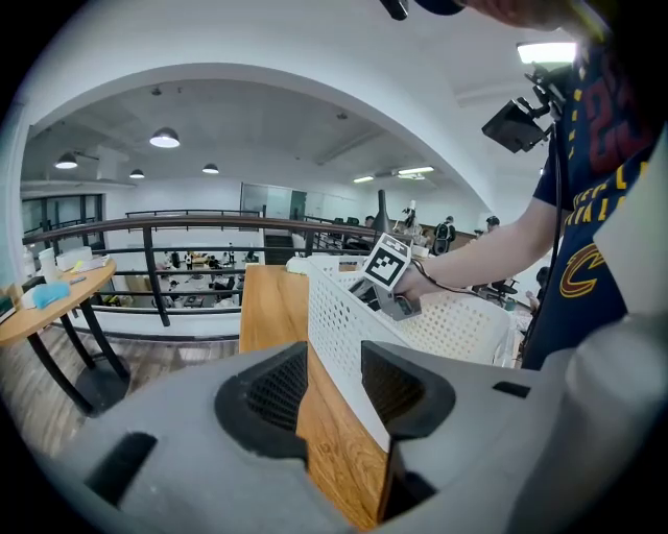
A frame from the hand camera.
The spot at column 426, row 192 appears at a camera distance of 4.885 m.
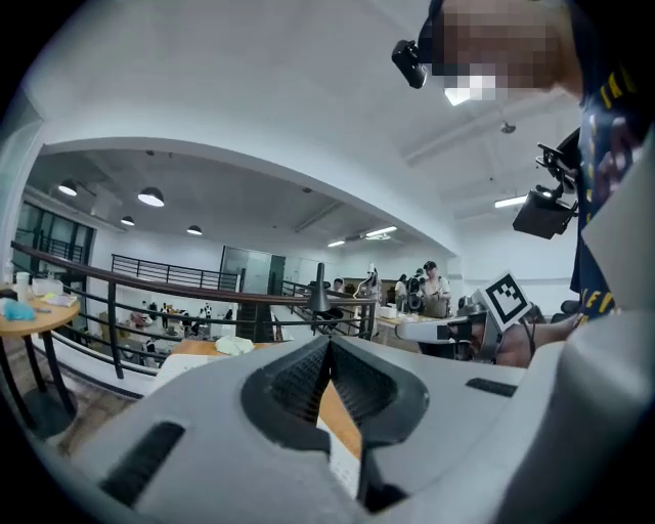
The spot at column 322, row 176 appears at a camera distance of 1.460 m.
